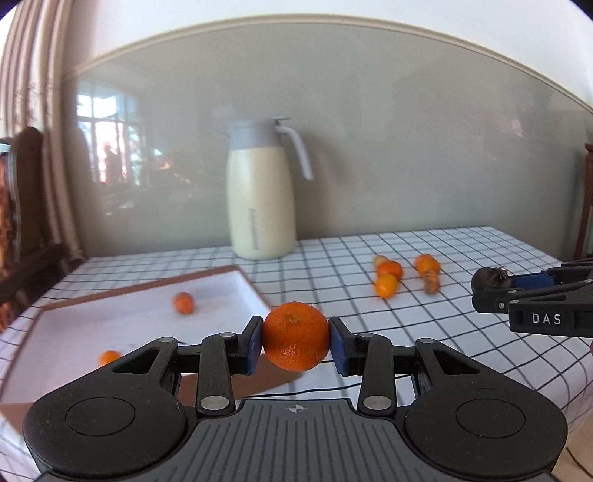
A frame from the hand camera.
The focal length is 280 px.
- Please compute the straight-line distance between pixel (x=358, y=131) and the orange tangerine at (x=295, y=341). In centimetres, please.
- Approximately 59.7 cm.
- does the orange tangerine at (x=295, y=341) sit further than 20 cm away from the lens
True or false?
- False
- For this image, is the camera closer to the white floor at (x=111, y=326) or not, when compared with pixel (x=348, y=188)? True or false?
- True
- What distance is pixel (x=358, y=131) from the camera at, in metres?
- Depth: 0.598 m.
